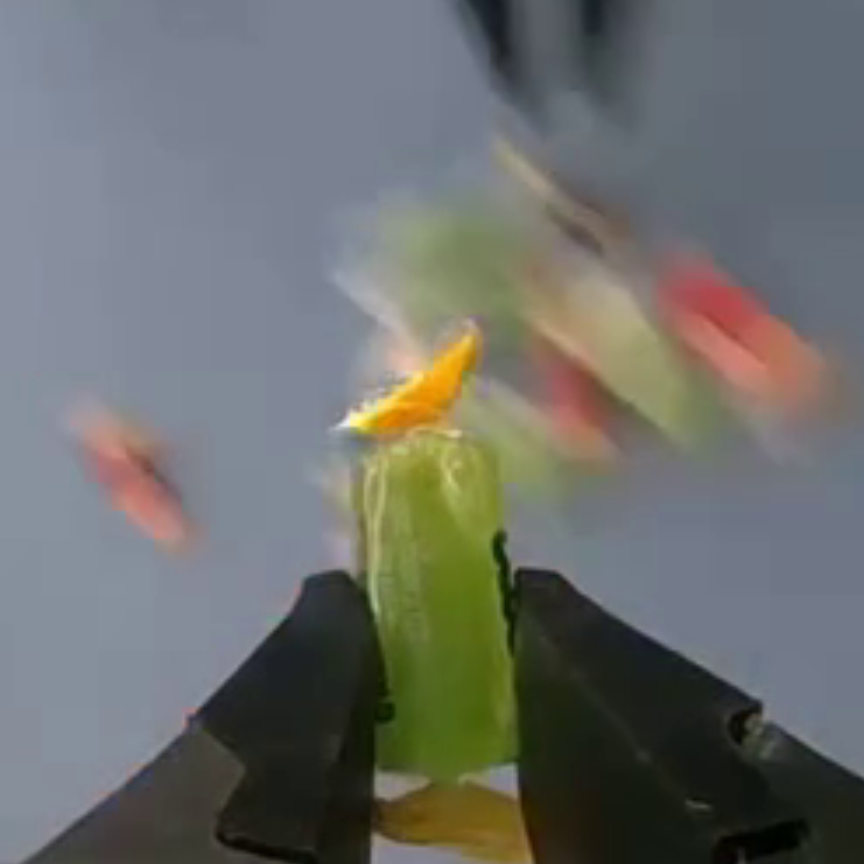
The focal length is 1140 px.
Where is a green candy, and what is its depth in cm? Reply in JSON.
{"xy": [428, 491], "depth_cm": 10.6}
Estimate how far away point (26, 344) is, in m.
0.46
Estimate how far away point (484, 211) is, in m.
0.41
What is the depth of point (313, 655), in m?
0.09
